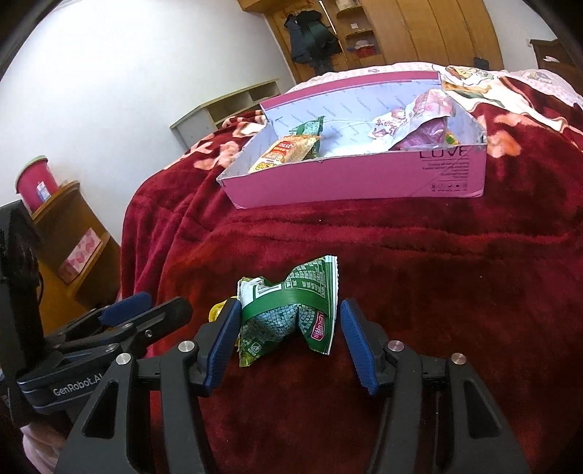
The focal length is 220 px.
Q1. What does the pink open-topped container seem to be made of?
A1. It seems to be made of cardboard.

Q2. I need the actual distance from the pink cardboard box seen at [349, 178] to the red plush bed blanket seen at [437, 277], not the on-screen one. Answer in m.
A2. 0.110 meters

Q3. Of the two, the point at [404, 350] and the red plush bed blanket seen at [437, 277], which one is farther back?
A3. The red plush bed blanket seen at [437, 277]

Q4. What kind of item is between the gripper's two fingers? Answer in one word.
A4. Packet

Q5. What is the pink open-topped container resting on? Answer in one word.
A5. Blanket

